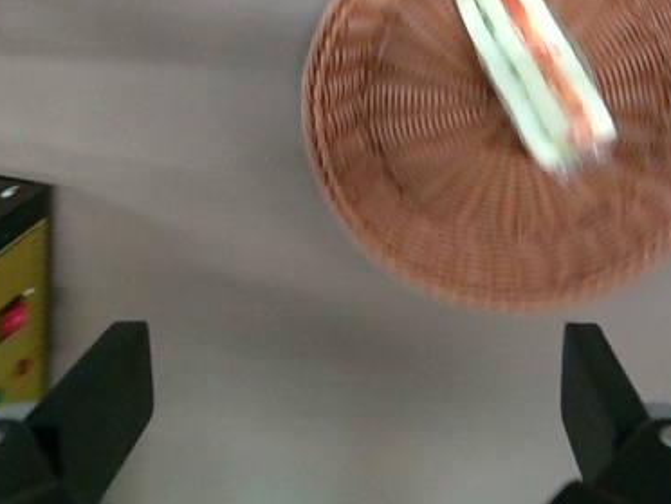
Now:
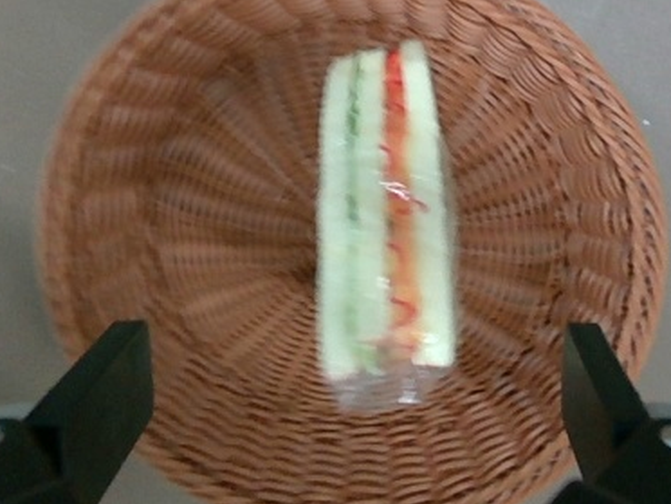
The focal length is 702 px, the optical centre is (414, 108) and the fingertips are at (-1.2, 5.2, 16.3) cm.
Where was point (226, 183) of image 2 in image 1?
[411, 104]
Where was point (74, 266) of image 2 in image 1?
[348, 193]
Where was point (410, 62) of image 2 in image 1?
out of view
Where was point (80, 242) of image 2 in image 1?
[344, 177]
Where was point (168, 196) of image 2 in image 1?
[380, 128]
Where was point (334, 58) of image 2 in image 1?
out of view
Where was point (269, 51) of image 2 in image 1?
[408, 3]
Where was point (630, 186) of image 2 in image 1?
out of view
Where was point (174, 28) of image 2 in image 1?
[349, 13]
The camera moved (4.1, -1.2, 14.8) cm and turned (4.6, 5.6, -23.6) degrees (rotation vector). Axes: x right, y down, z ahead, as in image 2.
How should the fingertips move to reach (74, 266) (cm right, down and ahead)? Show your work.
Match in image 1: (348, 193)
Lens distortion: small
Corrected for the turn = (348, 193) rotated by (-4.6, -5.6, 23.6) degrees = (237, 202)
Disparity in x = 237 - 74 = 163 px
Pixels from centre = 237 - 414 = -177 px
Depth = (focal length * move right - pixels from centre * move ahead) / disparity = (702 * 4.1 - (-177) * 14.8) / 163 = (2878.2 - (-2619.6)) / 163 = 5497.8 / 163 = 33.7 cm
Right of the camera = (x - centre x) * depth / focal length = (74 - 414) * 33.7 / 702 = -16.3 cm
Down from the camera = (y - centre y) * depth / focal length = (266 - 108) * 33.7 / 702 = 7.6 cm
From the fingertips = (right, down, depth) - fingertips = (-16.3, 7.6, 33.7) - (-1.2, 5.2, 16.3) = (-15.1, 2.4, 17.4) cm
Is that point where the fingertips would close? no
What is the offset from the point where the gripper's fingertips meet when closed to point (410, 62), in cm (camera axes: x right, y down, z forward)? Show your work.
Match in image 1: out of view, so can't triangulate
Depth ~ 31.7 cm
Right of the camera = (x - centre x) * depth / focal length = (410 - 414) * 31.7 / 702 = -0.2 cm
Down from the camera = (y - centre y) * depth / focal length = (62 - 108) * 31.7 / 702 = -2.1 cm
From the fingertips = (right, down, depth) - fingertips = (-0.2, -2.1, 31.7) - (-1.2, 5.2, 16.3) = (1.0, -7.3, 15.4) cm
Is that point where the fingertips would close? no
